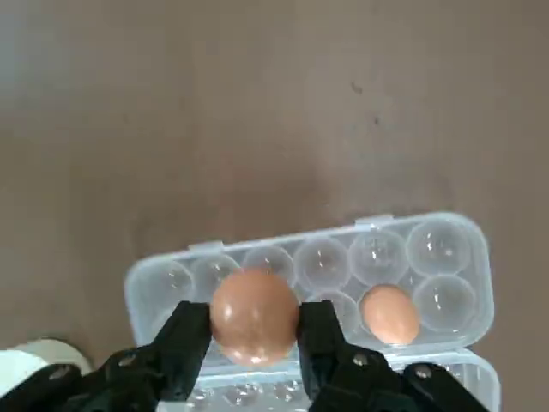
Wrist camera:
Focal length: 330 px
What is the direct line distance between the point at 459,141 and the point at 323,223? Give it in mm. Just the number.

137

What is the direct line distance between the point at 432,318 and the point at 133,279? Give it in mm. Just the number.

263

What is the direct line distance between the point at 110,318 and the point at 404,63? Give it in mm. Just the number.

375

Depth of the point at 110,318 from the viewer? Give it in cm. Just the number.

34.3

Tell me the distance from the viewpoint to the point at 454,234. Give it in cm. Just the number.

27.0

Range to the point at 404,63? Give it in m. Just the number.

0.284

